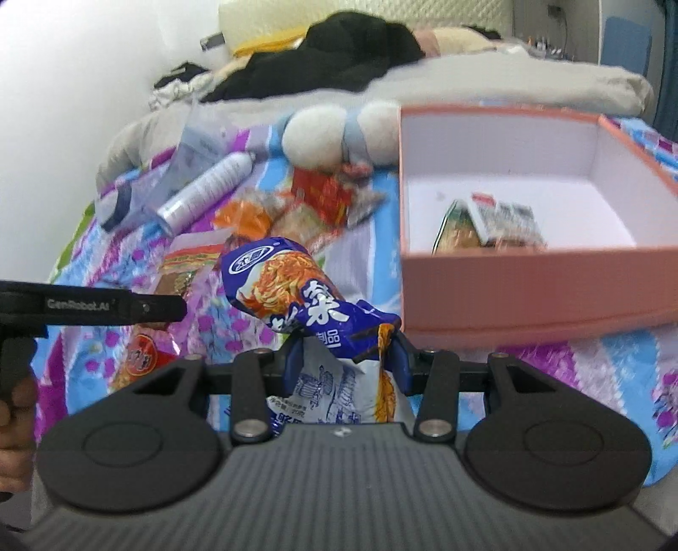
distance pixel (284, 269) and the open pink cardboard box at pixel (529, 287)
A string stretched from pixel (284, 269) to the open pink cardboard box at pixel (529, 287) would measure 6.5 inches.
Length of the straight line joining pixel (423, 310) and the glossy blue-and-white noodle snack bag at pixel (292, 292)?
The vector from pixel (423, 310) to the glossy blue-and-white noodle snack bag at pixel (292, 292) has a length of 5.0 inches.
Give the 3D distance separating pixel (384, 141) and pixel (173, 70).
Measured in 3D, the distance from pixel (384, 141) to pixel (173, 70) is 76.7 inches.
